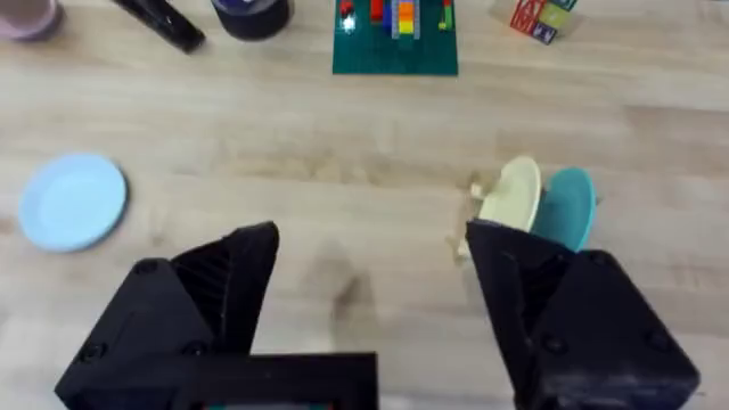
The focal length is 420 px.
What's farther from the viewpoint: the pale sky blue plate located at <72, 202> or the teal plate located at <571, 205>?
The pale sky blue plate
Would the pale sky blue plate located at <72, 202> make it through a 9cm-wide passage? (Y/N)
N
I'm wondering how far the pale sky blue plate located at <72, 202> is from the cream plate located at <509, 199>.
47.6cm
